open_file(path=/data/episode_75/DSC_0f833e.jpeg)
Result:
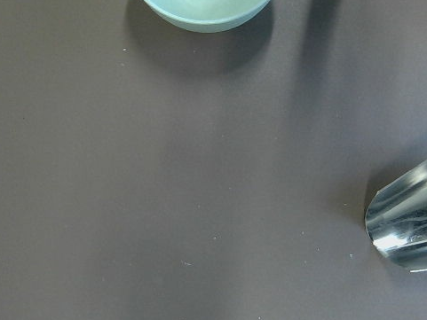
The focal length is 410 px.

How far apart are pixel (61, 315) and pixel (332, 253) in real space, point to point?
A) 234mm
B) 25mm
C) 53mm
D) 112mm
A
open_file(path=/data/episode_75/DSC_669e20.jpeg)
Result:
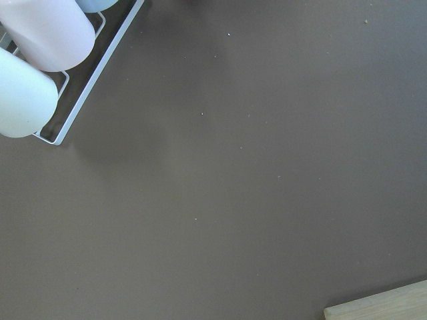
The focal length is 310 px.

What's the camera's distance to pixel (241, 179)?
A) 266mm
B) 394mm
B
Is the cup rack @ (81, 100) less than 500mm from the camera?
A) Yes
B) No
A
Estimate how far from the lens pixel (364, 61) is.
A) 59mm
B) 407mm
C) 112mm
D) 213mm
B
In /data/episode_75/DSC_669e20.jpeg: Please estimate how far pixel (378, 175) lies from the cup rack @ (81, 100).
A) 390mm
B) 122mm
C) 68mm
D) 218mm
A
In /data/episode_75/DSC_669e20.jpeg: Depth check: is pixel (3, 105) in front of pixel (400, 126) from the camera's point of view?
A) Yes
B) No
A
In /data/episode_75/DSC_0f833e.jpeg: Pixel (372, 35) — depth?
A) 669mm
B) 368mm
B
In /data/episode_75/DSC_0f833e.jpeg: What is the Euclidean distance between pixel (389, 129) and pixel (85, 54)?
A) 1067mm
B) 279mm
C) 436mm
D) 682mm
B
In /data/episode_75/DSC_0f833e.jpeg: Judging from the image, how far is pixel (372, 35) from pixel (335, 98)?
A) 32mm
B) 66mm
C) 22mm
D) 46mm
B
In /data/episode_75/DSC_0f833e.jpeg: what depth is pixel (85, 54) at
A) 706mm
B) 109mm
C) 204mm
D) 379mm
D
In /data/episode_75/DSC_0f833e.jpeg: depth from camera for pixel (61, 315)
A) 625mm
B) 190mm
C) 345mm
C
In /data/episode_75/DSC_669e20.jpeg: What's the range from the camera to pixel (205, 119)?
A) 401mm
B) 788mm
A
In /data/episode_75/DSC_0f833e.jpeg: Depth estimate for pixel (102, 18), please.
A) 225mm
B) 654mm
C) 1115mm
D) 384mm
D
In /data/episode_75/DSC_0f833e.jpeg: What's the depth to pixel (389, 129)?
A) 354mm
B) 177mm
A
